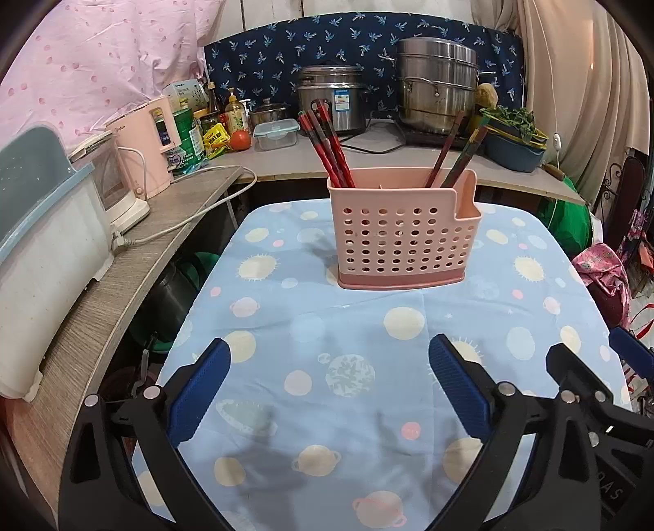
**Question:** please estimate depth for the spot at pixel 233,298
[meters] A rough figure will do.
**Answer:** 0.35 m.

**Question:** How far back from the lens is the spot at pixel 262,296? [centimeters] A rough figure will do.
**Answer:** 34 cm.

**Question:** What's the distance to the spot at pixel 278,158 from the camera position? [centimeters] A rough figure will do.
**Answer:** 66 cm.

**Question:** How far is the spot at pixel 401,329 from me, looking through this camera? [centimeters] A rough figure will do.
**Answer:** 28 cm.

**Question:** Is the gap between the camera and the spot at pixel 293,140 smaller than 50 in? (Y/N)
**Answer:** Y.

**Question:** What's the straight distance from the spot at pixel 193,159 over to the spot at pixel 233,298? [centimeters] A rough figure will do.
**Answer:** 56 cm.

